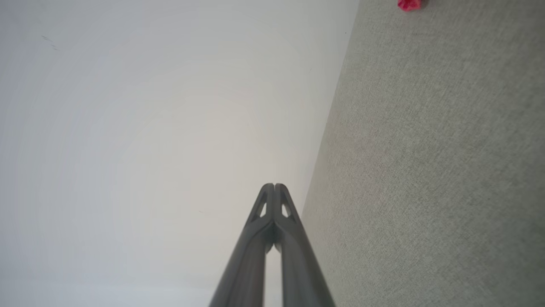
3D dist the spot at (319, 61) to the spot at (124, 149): 21.6 in
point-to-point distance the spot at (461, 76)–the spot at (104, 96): 24.5 in
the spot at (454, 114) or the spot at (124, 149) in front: the spot at (454, 114)
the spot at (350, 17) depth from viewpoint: 18.4 in
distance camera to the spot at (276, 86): 21.1 in
